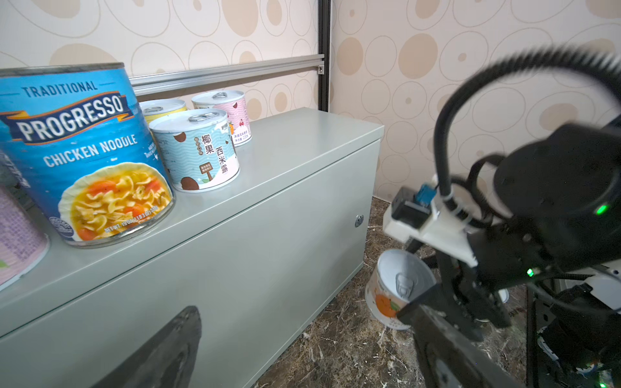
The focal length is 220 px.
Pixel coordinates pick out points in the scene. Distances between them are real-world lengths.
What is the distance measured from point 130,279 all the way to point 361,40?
82.0 centimetres

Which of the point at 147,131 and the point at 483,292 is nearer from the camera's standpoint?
the point at 147,131

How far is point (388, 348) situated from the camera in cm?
41.7

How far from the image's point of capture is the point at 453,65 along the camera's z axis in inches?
22.98

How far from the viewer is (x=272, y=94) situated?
0.694 meters

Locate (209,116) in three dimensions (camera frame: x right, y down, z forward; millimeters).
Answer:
(-102, -75, 225)

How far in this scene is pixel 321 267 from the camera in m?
0.408

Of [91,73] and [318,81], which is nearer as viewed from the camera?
[91,73]

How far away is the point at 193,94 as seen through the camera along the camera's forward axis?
1.695ft

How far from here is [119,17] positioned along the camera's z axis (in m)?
0.382

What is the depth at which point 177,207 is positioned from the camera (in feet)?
0.670

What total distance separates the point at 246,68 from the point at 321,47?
1.139 feet

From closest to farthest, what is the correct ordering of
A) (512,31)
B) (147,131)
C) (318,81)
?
(147,131) → (512,31) → (318,81)

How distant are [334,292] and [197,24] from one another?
63.7 centimetres

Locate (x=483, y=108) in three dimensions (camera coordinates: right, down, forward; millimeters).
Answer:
(473, -216, 579)

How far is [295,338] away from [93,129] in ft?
1.452

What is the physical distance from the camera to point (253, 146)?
0.320 metres

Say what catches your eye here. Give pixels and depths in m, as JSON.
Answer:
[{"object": "orange-label can", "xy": [386, 302], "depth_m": 0.268}]
